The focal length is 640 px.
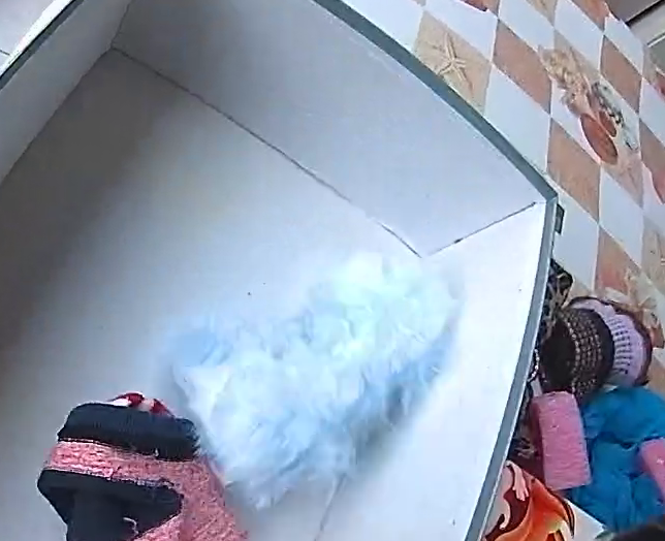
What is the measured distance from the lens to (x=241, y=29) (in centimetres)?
26.4

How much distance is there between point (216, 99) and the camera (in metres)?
0.292

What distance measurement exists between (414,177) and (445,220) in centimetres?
2.7

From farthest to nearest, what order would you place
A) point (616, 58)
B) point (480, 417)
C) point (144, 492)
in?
point (616, 58)
point (480, 417)
point (144, 492)

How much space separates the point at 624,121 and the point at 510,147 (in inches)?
13.52

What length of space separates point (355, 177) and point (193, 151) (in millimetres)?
78

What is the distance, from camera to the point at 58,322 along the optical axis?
0.219 m

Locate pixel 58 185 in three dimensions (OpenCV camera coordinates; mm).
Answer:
(-107, -37, 236)

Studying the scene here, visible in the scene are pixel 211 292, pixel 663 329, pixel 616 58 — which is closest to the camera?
pixel 211 292

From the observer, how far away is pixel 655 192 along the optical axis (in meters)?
0.528

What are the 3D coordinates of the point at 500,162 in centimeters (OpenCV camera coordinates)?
(7.5, -4.8, 27.0)

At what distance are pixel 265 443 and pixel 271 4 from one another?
17.6 centimetres

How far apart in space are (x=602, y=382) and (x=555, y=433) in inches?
2.82

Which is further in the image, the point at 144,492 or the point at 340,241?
the point at 340,241

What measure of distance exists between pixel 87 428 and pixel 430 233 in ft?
0.632

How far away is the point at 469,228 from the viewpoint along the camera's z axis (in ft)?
0.994

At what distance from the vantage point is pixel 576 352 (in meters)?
0.335

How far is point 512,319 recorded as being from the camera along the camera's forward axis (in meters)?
0.242

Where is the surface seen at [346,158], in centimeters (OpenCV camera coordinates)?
(0.8, -5.3, 29.9)

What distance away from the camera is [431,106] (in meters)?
0.265

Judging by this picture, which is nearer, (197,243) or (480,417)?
(480,417)

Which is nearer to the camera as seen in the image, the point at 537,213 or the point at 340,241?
the point at 537,213

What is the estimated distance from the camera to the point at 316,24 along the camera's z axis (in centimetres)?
25.2
